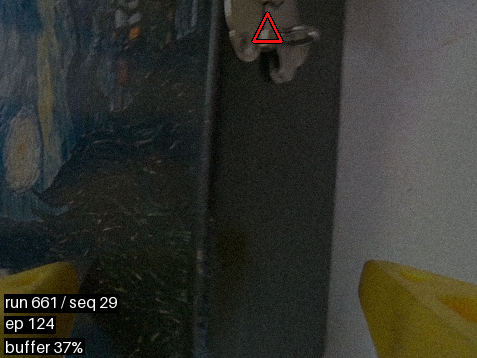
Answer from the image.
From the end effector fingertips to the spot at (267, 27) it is 2.7 inches.
